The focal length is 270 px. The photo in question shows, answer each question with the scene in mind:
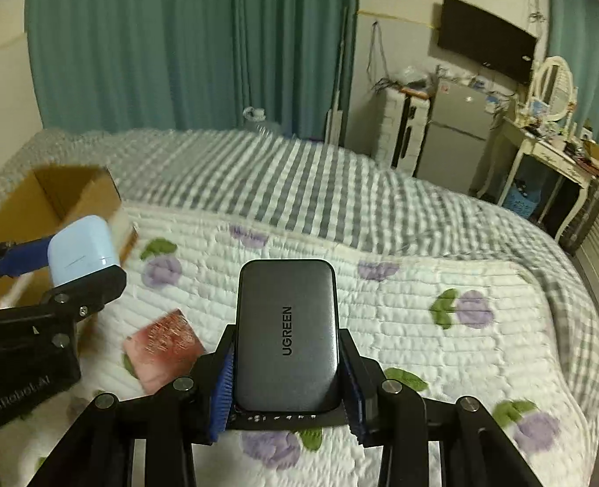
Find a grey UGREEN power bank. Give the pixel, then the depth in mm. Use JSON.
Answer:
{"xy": [288, 332], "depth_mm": 107}

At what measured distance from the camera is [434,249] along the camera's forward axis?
289mm

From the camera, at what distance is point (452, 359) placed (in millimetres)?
198

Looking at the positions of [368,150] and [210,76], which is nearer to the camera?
[210,76]

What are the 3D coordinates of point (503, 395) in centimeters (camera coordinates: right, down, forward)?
(17.5, 12.2, 15.4)

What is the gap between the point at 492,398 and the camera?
15.5 cm

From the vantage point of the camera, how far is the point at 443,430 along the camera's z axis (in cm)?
6.0

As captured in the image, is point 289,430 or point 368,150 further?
point 368,150

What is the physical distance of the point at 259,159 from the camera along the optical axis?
0.366 m

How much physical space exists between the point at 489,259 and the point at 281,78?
1.922m

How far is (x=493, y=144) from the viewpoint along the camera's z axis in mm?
1319

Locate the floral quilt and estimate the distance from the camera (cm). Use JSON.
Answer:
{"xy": [420, 284], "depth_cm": 24.9}

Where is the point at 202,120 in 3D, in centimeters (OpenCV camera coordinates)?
(-63.6, -83.3, 160.8)

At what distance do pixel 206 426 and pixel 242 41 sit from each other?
2.149m

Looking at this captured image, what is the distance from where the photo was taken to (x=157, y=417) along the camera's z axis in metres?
0.056

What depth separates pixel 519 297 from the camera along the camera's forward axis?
217mm

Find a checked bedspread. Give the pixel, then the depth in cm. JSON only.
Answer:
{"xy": [288, 174], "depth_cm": 34.7}

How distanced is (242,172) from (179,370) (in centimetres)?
24.9

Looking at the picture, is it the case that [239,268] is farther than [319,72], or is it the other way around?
[319,72]

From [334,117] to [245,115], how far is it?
72.8 centimetres
